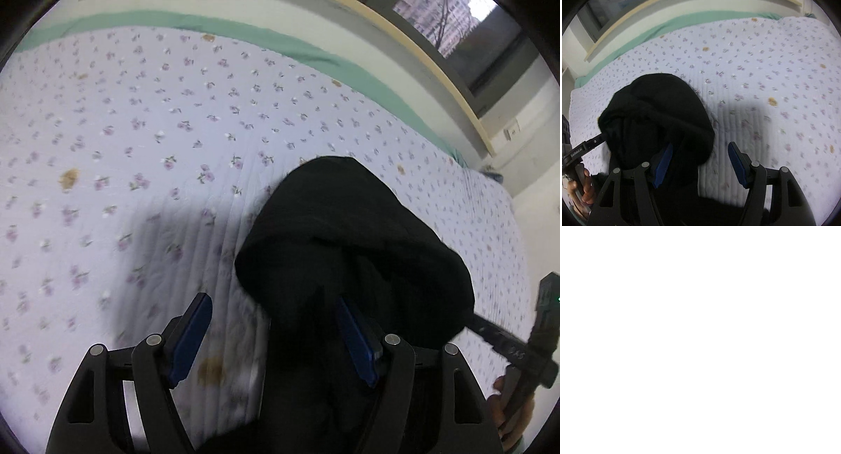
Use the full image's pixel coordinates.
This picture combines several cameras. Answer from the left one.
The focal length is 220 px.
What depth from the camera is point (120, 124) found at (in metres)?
0.14

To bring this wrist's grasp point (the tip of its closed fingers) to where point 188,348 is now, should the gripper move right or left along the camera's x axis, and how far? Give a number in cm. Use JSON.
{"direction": "left", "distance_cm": 3.5}

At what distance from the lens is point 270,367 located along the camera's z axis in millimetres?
125

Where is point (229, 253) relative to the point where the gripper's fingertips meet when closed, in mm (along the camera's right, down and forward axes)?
(-34, -23, 25)

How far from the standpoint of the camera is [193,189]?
0.16 m

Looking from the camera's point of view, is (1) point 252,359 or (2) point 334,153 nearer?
(1) point 252,359

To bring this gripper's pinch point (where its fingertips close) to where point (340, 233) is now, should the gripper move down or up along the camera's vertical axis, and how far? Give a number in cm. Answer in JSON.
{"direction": "up", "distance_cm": 3.8}

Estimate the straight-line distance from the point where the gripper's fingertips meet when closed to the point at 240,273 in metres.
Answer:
0.03

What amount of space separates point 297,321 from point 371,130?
327 millimetres

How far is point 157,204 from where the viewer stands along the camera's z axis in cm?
14.2

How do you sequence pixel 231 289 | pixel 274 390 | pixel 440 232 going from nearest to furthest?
pixel 274 390 → pixel 231 289 → pixel 440 232

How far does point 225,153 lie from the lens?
18.2 cm

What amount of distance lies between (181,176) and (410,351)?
0.18 metres

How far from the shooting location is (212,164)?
0.17m

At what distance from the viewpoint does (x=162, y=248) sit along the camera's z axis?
135mm

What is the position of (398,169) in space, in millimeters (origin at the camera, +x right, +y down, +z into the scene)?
(200, -113, 300)

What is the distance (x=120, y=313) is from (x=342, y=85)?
1.481 feet

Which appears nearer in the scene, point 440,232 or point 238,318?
point 238,318

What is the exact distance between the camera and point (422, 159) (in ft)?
1.14

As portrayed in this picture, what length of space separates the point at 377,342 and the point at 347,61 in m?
0.50

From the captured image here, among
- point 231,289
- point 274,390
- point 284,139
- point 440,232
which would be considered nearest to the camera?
point 274,390

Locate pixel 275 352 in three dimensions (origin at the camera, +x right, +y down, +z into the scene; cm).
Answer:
(0.0, 7.3, 12.5)

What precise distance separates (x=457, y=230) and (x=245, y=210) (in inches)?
16.90

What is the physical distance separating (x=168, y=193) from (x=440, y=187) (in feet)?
1.56

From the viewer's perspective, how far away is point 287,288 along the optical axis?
4.83 inches

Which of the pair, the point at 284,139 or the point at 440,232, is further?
the point at 440,232

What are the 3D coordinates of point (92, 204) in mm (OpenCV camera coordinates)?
(-137, -26, 116)
